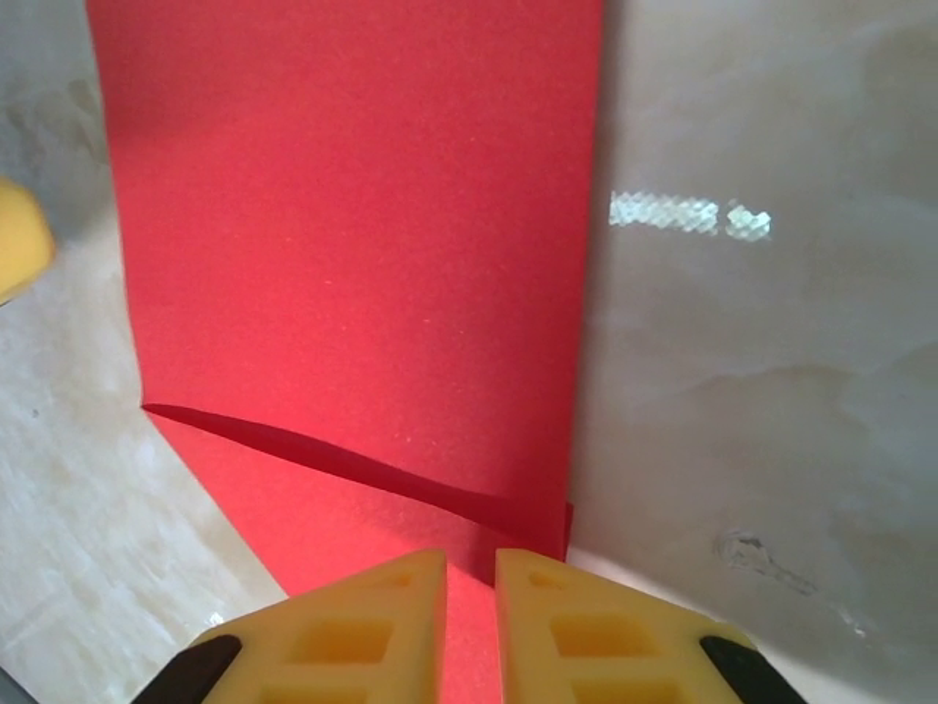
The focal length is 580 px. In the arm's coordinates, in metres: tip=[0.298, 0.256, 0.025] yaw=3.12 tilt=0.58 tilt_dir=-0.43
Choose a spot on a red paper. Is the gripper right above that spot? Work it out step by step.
Red paper: pixel (353, 176)
Spot straight below the gripper: (512, 535)
Error right in the image ~ -0.032 m
Error up in the image ~ 0.064 m
Image right, in the arm's axes = (cos(yaw), sin(yaw)) = (cos(3.12), sin(3.12)) = (-1.000, 0.022)
Image up, in the arm's axes = (-sin(yaw), cos(yaw)) = (-0.022, -1.000)
Move = error right * image right + error up * image up = -0.032 * (-1.000, 0.022) + 0.064 * (-0.022, -1.000) = (0.031, -0.065) m
Target = tip + move = (0.298, 0.256) + (0.031, -0.065) = (0.329, 0.191) m
Distance to move = sqrt(0.031**2 + (-0.065)**2) = 0.072 m
Lined up (within 0.02 m)? 0.072 >= 0.02, so no
